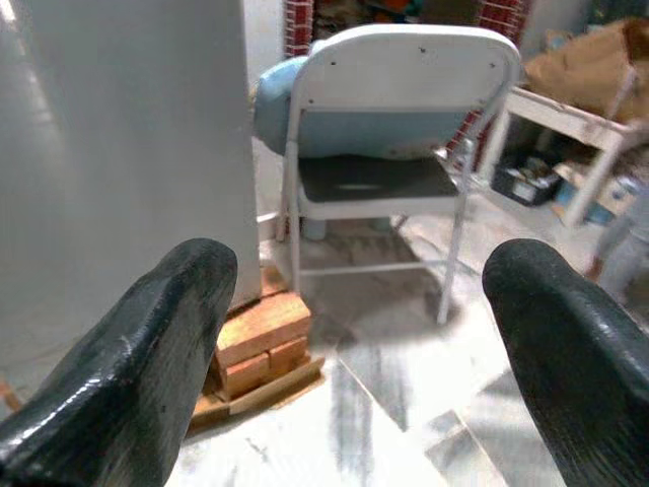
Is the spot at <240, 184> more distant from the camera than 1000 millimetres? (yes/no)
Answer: No
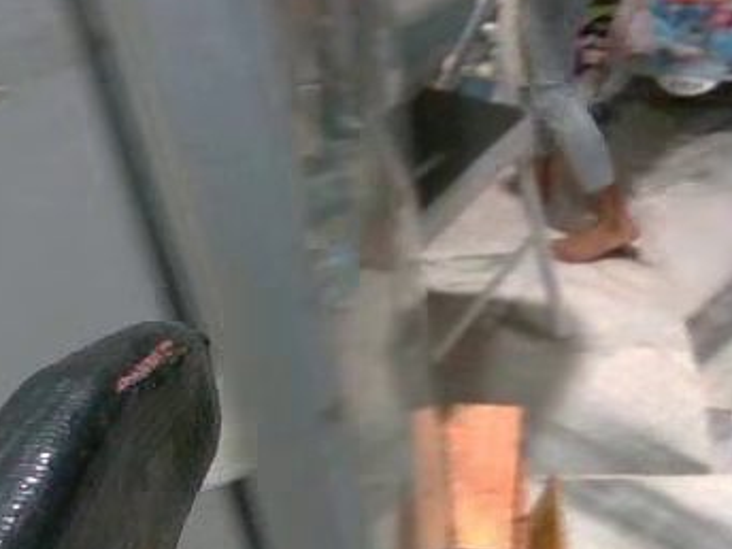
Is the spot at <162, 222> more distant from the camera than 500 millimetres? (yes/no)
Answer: No
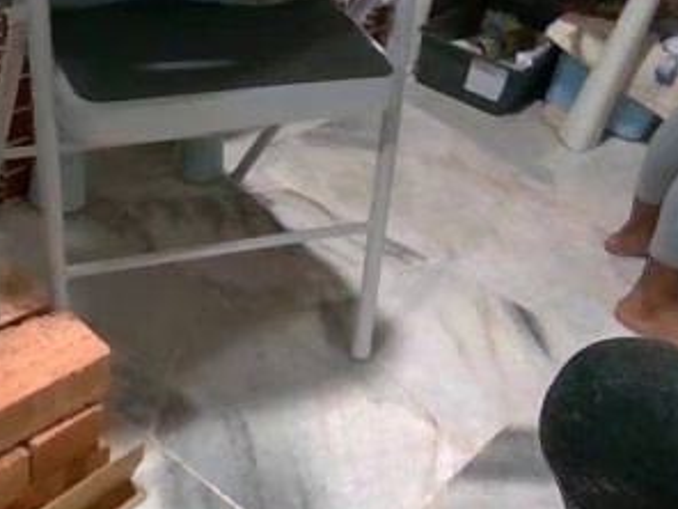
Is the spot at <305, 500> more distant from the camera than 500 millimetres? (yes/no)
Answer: Yes
